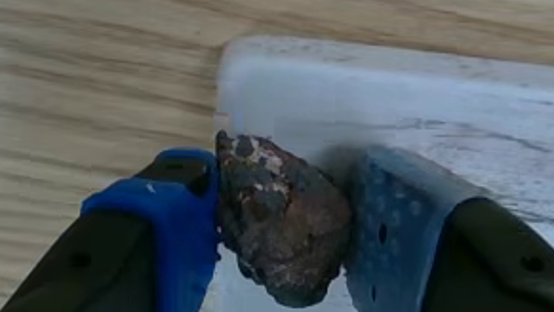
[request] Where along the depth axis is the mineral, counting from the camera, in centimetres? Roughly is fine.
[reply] ~13 cm.
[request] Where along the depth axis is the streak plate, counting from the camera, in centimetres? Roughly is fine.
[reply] ~11 cm.
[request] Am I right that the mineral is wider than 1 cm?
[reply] Yes.
